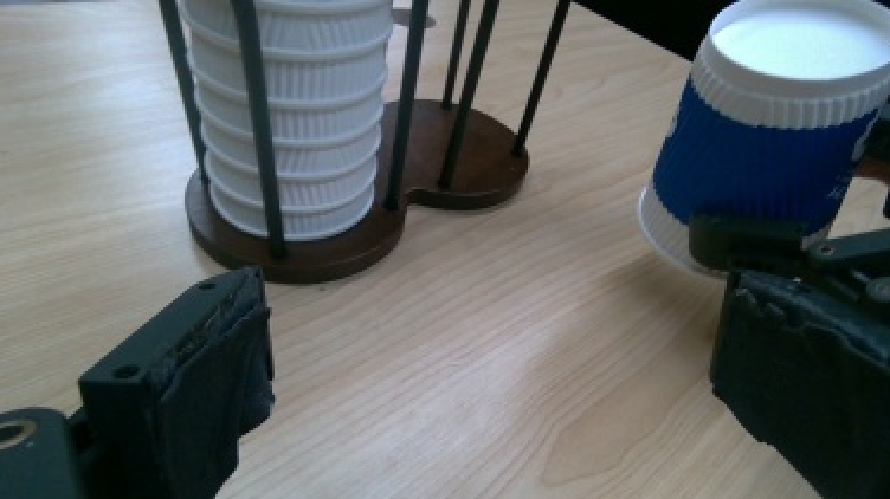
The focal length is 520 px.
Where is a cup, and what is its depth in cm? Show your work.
Position in the image: (770, 131)
Edges: (684, 86), (853, 171)
Apparent size = √((853 − 684)² + (171 − 86)²) = 189 px
Actual size ≈ 6.7 cm
Distance = focal length × actual size / apparent size = 520 × 6.7 / 189 = 18.4 cm
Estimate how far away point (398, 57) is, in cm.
42.0
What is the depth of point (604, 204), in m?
0.321
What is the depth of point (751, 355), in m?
0.084
